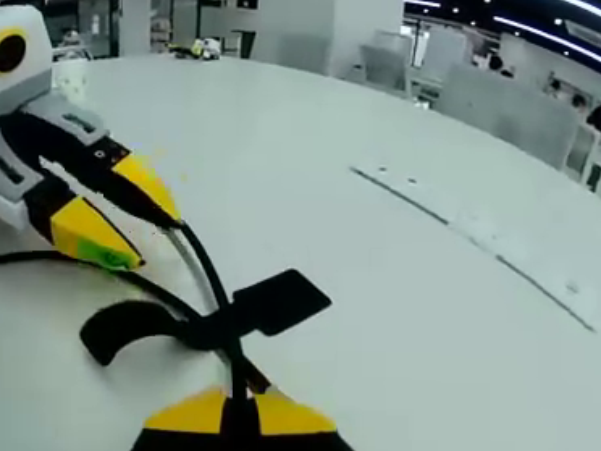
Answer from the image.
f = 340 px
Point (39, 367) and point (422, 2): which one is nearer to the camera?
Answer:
point (39, 367)
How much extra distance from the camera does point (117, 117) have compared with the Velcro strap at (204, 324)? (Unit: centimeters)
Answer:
27.4
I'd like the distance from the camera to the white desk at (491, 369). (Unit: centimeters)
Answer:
15.2
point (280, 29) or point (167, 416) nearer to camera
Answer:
point (167, 416)
